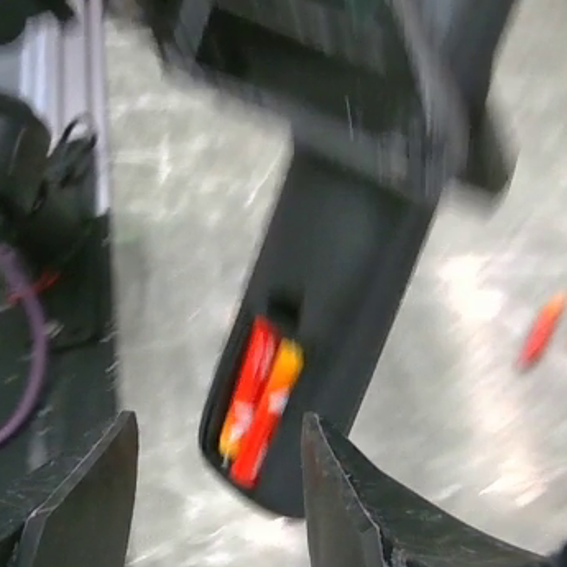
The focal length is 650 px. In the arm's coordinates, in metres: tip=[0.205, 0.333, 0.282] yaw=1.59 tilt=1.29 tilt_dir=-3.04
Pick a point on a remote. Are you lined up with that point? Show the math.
Remote: pixel (344, 270)
Going straight down, the gripper lands at: (269, 468)
Gap right in the picture ≈ 0.030 m
Gap up in the picture ≈ 0.043 m
Picture right, in the arm's axes = (cos(yaw), sin(yaw)) = (cos(1.59), sin(1.59)) = (-0.019, 1.000)
Picture up, in the arm's axes = (-sin(yaw), cos(yaw)) = (-1.000, -0.019)
Move = gap right × picture right + gap up × picture up = 0.030 × (-0.019, 1.000) + 0.043 × (-1.000, -0.019) = (-0.044, 0.029) m
Target = tip + move = (0.205, 0.333) + (-0.044, 0.029) = (0.161, 0.362) m
Distance to move = √((-0.044)² + 0.029²) = 0.053 m
Lined up (within 0.02 m)? 0.053 ≥ 0.02, so no
